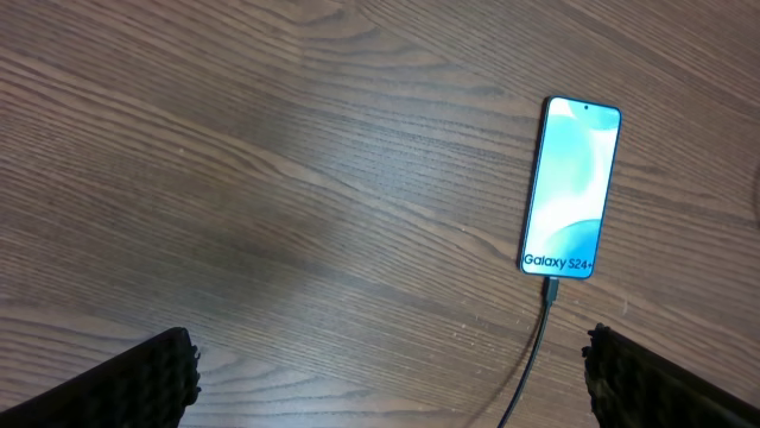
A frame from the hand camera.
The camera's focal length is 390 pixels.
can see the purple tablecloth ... false
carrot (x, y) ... not visible
